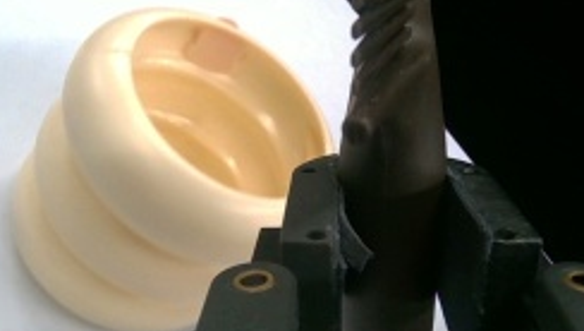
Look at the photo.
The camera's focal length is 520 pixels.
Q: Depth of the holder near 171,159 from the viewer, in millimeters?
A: 156 mm or so.
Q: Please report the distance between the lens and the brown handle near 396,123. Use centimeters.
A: 9 cm or so.
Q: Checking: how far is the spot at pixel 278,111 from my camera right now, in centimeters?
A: About 22 cm.
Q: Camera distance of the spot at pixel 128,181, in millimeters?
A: It's about 159 mm away.
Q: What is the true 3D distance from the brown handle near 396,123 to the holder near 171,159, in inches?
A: Straight line: 3 in.
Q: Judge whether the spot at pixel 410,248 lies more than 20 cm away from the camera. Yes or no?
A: No
